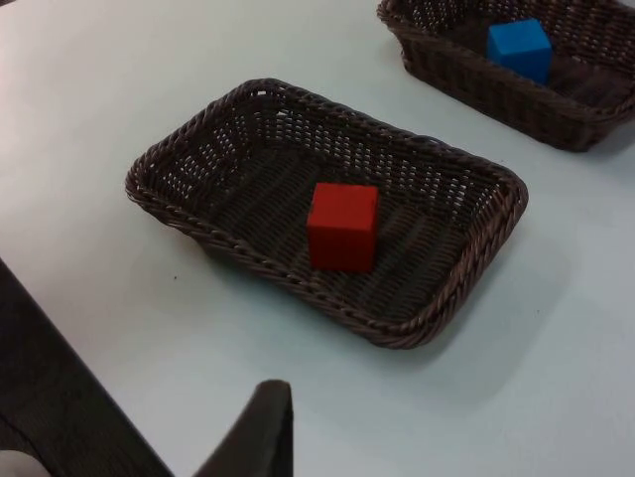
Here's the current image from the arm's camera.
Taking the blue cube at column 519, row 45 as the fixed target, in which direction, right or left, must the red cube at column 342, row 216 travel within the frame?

Right.

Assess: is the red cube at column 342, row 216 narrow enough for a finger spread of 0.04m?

No.

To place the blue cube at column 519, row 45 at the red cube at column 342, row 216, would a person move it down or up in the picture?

Down.

